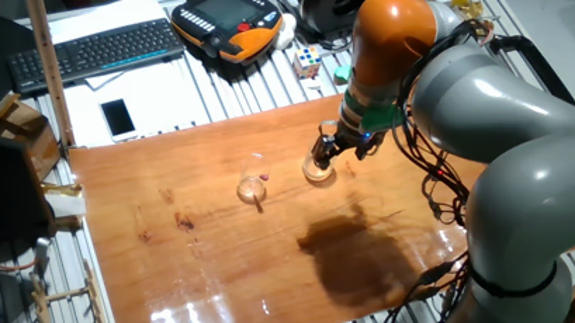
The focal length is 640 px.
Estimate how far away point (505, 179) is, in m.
0.72
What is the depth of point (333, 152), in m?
1.27
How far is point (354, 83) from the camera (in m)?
1.09
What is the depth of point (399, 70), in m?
1.00
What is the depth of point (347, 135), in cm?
121.2
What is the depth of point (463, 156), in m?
0.87
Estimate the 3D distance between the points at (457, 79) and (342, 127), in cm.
38.3
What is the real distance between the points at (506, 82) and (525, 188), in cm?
19.2
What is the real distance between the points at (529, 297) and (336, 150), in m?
0.56
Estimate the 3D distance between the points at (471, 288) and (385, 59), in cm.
37.1
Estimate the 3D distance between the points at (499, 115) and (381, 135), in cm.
47.1
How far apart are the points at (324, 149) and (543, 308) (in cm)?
55.6
